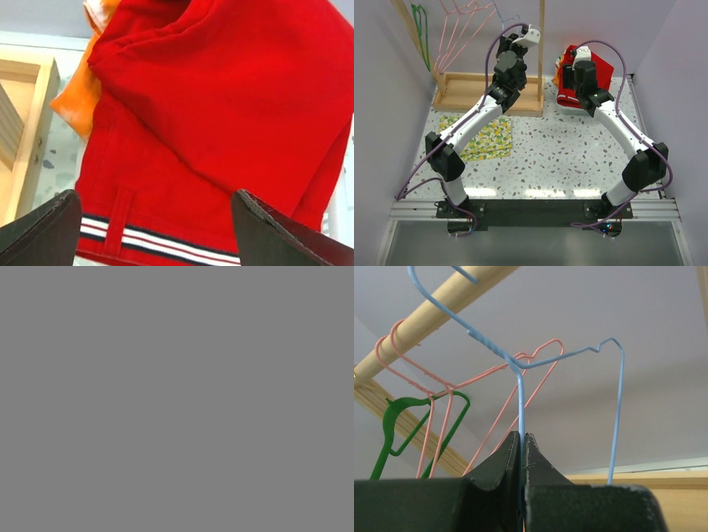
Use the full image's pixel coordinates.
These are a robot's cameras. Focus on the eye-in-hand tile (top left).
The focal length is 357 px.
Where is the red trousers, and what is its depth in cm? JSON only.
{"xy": [223, 86], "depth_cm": 31.5}
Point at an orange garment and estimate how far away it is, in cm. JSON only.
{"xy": [79, 100], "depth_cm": 30.7}
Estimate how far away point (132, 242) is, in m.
0.270
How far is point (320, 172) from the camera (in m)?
0.342
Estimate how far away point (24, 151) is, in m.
0.385
